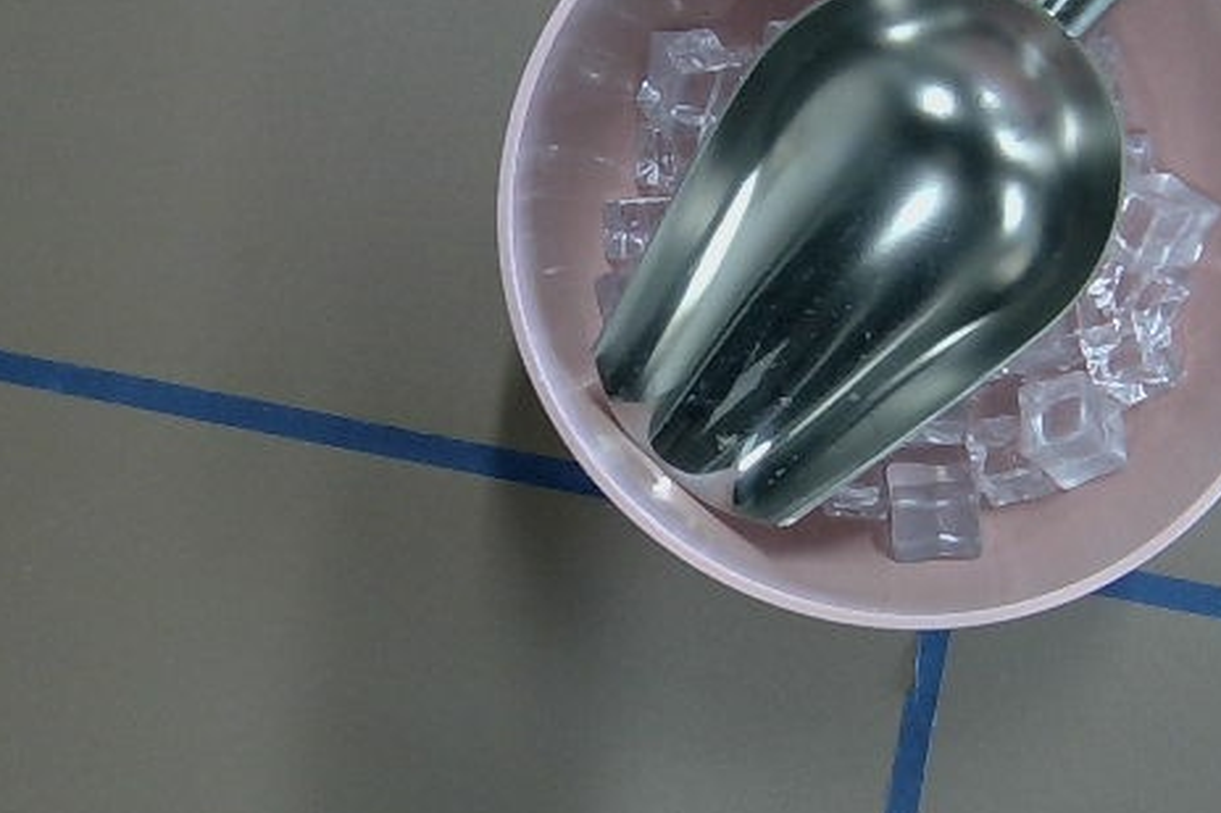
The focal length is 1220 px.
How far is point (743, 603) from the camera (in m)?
0.385
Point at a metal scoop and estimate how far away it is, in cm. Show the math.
Location: (874, 251)
Endpoints: (810, 9), (1117, 213)
Apparent span = sqrt((1117 - 810)^2 + (213 - 9)^2) = 369 px
Physical span: about 9.0 cm
Distance = focal length * physical span / apparent span = 1220 * 9.0 / 369 = 29.8 cm
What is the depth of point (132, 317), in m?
0.393
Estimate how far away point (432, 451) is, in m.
0.389
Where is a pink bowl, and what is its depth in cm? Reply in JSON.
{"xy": [614, 14], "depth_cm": 32.1}
